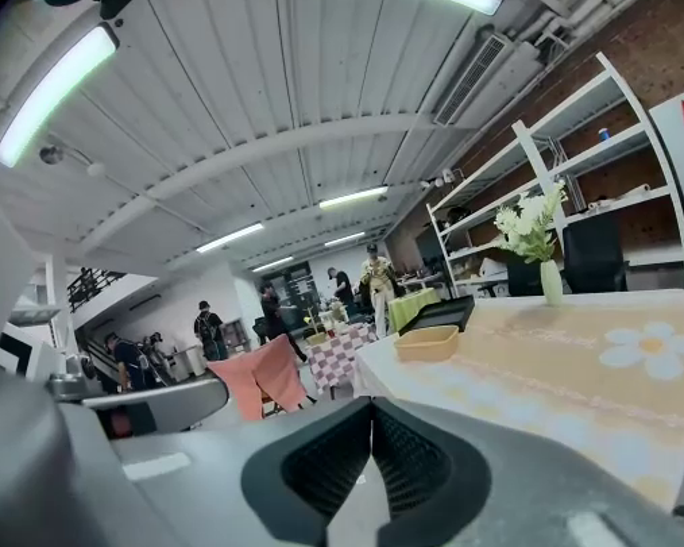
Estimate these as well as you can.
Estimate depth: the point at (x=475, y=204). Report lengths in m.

~2.767 meters

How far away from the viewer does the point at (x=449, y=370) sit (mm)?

~337 millimeters

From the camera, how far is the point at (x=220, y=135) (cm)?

~181.1 centimeters

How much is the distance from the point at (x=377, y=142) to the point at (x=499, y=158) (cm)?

~169.1 centimeters

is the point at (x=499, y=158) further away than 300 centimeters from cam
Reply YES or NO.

NO

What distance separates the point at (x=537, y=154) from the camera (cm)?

~115.6 centimeters

